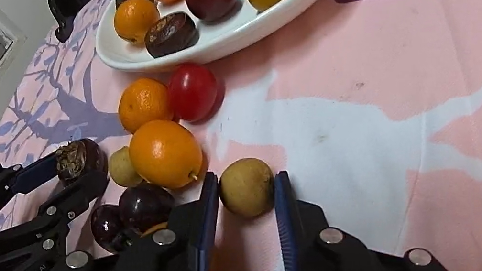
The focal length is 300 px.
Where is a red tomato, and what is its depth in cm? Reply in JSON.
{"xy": [192, 89], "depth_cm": 16.1}
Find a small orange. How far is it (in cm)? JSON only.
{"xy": [145, 102], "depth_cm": 16.7}
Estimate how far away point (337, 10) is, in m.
0.17
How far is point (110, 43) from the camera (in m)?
0.24
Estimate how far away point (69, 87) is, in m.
0.30
